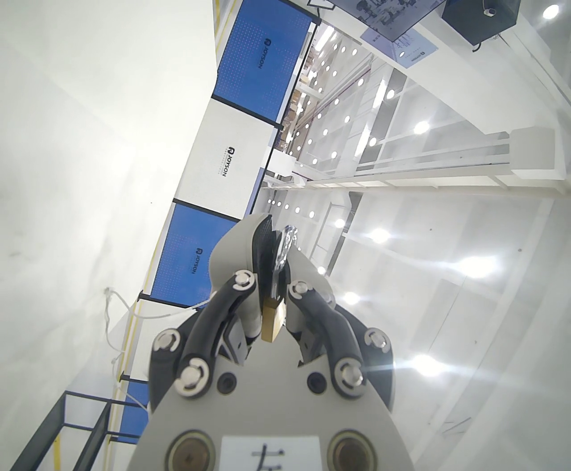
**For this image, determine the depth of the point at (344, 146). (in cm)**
Around 1029.0 centimeters.

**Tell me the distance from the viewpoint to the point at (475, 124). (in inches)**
Around 126.6 inches.

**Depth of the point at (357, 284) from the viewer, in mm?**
Around 8533 millimeters.

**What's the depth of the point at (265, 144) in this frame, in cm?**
Around 282.9 centimeters.

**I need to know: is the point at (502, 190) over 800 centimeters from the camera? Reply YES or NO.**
NO.

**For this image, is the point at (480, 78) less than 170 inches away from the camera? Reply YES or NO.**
YES.

